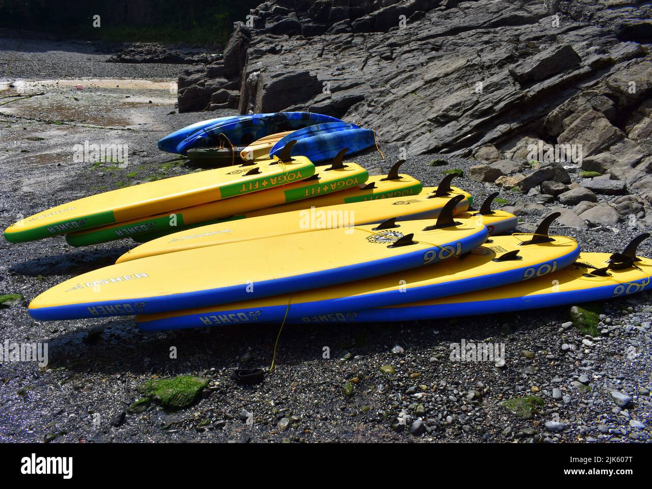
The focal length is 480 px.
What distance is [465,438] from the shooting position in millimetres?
3010

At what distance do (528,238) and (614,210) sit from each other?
1887mm

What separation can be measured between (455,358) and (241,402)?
163 centimetres

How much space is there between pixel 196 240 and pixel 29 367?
1.87m

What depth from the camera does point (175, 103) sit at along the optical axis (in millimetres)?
17571

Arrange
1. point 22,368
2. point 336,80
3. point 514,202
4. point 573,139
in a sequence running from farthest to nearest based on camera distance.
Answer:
point 336,80 → point 573,139 → point 514,202 → point 22,368

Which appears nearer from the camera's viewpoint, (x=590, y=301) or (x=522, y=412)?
(x=522, y=412)

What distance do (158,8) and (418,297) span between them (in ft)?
130

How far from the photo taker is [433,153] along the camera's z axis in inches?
364

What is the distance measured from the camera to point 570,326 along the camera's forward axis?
3.90 m

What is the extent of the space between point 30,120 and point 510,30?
13148mm

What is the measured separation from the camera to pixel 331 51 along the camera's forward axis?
15.8 metres

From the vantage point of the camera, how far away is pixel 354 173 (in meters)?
6.60

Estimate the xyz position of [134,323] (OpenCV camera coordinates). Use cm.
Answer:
(-172, 70, 428)

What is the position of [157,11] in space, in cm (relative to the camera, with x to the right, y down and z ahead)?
(-1291, -1782, 3643)

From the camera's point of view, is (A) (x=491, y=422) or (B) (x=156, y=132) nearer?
(A) (x=491, y=422)

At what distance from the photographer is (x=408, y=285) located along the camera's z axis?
13.0 ft

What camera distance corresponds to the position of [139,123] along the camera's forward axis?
14.0 meters

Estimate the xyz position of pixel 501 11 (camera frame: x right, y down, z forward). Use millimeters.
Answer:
(4948, -6540, 13383)

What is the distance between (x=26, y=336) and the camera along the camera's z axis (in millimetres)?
4082

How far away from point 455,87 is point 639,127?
379cm
